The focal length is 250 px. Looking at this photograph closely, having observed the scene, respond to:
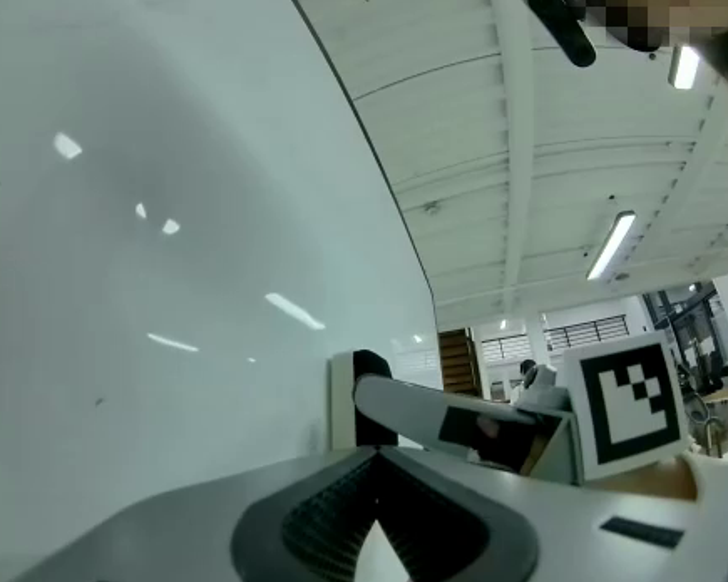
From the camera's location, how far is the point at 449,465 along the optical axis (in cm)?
7.4

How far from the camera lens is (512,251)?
2.185 m

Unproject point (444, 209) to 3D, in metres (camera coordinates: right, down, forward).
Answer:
(0.594, -0.621, 1.837)

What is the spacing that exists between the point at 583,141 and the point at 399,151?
1194mm

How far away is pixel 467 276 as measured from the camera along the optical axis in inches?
101.80

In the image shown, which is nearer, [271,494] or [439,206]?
[271,494]

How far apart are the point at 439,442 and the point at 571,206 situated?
237.2cm

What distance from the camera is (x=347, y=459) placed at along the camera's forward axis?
0.084 m

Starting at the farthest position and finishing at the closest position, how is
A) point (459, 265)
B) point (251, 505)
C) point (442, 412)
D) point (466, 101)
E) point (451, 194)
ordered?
point (459, 265), point (451, 194), point (466, 101), point (442, 412), point (251, 505)

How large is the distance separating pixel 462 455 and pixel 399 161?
166.9cm

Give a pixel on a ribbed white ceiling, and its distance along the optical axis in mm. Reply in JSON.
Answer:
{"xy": [511, 154], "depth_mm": 1388}

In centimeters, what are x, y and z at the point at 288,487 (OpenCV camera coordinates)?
(-2.4, 5.9, 6.1)

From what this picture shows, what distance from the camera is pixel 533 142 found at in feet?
4.242

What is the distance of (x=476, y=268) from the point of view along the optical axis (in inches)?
96.64

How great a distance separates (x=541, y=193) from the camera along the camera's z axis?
160.1 centimetres

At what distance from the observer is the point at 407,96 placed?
1.156 m

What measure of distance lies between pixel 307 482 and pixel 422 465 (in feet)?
0.134

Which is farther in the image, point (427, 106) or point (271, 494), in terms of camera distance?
point (427, 106)
